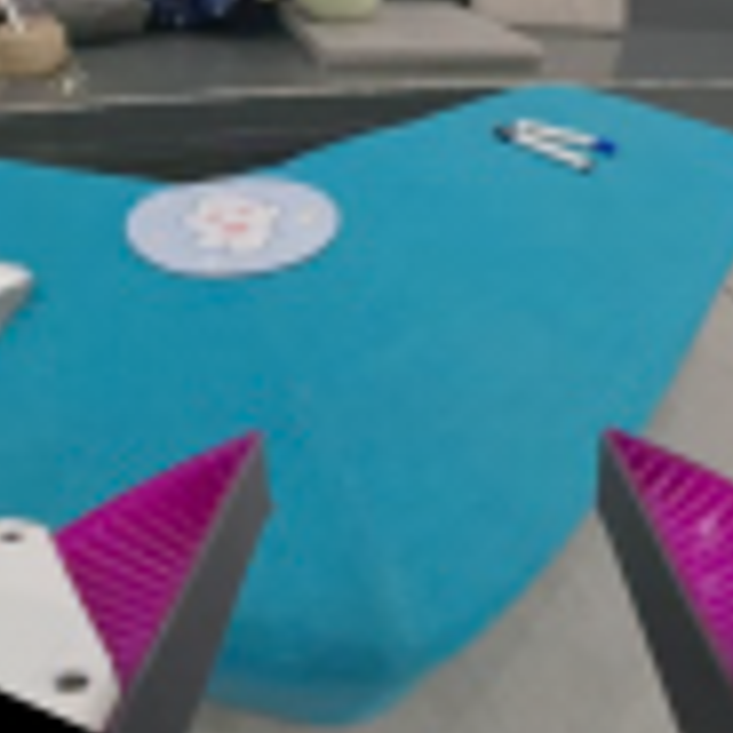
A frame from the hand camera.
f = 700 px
Depth reading at the turquoise mat at pixel column 306, row 370, in cm? Leave out the unit.
=> 46.8
Okay, the surface at column 681, row 298 versus the surface at column 569, row 139: which one's closer to the camera?
=> surface at column 681, row 298
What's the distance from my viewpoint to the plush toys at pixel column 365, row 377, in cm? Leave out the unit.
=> plush toys not visible
Please determine how far apart the surface at column 250, row 314 and the surface at column 529, row 458 are. Use cm. Leave out the unit.
=> 23.1
